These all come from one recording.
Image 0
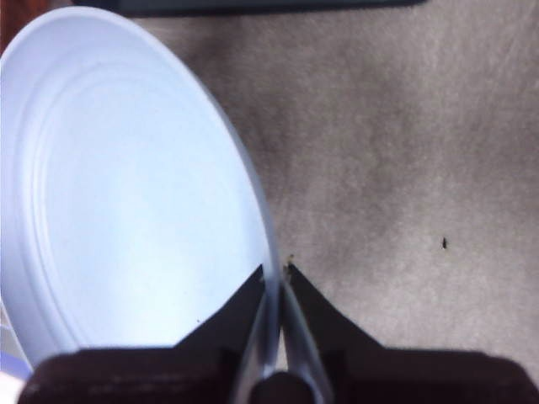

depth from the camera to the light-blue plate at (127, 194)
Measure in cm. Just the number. 18.9
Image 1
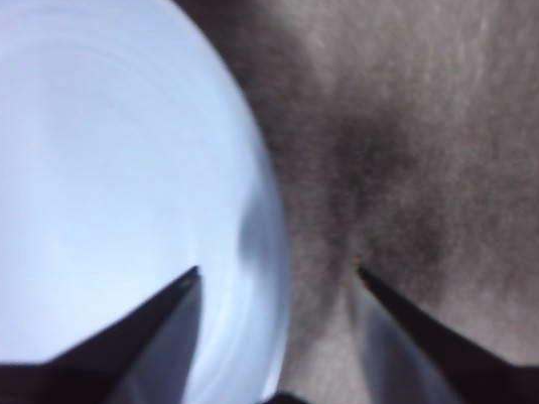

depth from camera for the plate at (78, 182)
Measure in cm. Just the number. 16.9
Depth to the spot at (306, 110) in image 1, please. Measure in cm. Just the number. 13.8
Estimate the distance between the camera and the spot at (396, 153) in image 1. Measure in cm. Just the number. 12.9
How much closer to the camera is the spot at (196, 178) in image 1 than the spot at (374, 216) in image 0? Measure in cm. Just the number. 6.4
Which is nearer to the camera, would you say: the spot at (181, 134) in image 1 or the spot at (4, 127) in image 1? spot at (181, 134) in image 1
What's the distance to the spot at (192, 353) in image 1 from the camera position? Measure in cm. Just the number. 11.5
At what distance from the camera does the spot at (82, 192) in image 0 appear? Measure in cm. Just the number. 20.4
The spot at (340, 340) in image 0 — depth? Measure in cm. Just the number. 8.2
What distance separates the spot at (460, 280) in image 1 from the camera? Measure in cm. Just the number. 12.7
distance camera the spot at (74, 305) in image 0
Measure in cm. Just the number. 21.8
